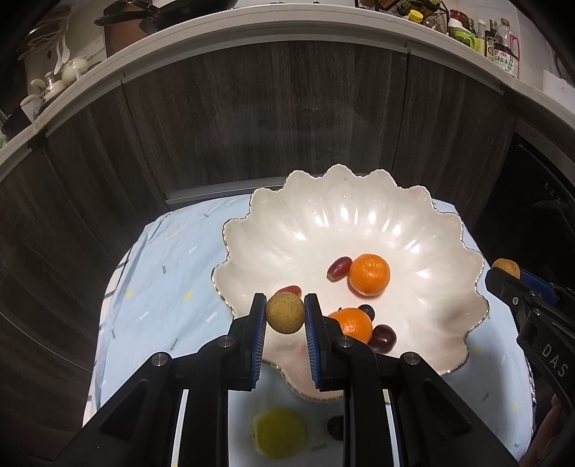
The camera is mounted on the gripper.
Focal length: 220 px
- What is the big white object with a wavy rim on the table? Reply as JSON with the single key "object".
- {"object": "bowl"}
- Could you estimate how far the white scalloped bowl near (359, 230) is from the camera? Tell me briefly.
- About 11.6 inches.
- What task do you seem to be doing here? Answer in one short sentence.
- I seem to be moving small fruits into or out of a bowl.
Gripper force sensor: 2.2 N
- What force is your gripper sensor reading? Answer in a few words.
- 2.2 N
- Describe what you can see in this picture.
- A black gripper holds a small tan round fruit over a table with a light blue cloth, where a white scalloped bowl holds orange and dark red fruits, a yellow-green fruit lies nearby, and a curved counter with kitchen items stands behind.
